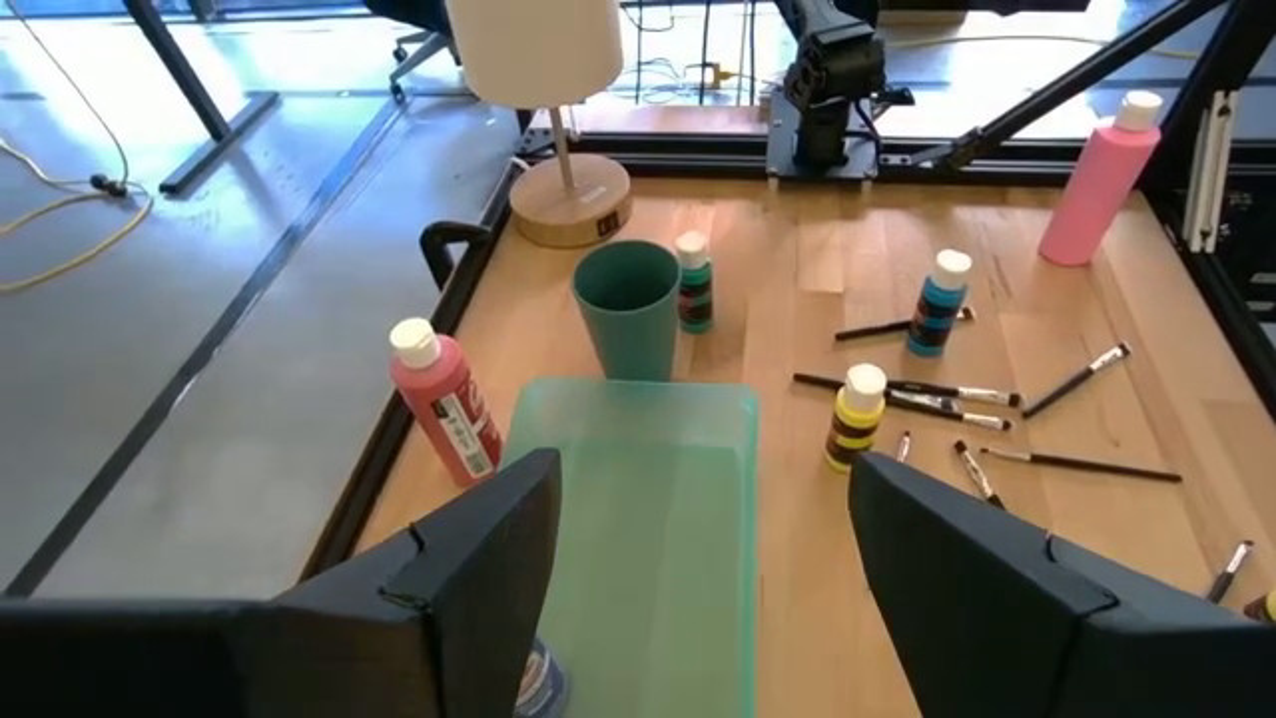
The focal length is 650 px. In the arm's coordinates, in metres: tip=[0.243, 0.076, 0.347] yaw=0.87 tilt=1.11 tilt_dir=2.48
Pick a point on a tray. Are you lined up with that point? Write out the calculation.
Tray: at (638, 497)
Going straight down, the gripper lands: below the picture
Offset right in the picture ≈ -0.043 m
Offset up in the picture ≈ 0.216 m
Picture right, in the arm's axes = (cos(yaw), sin(yaw)) = (cos(0.87), sin(0.87)) = (0.645, 0.764)
Picture up, in the arm's axes = (-sin(yaw), cos(yaw)) = (-0.764, 0.645)
Move = offset right × picture right + offset up × picture up = -0.043 × (0.645, 0.764) + 0.216 × (-0.764, 0.645) = (-0.193, 0.106) m
Target = tip + move = (0.243, 0.076) + (-0.193, 0.106) = (0.050, 0.182) m
Distance to move = √((-0.193)² + 0.106²) = 0.220 m
Lined up (within 0.02 m)? 0.220 ≥ 0.02, so no
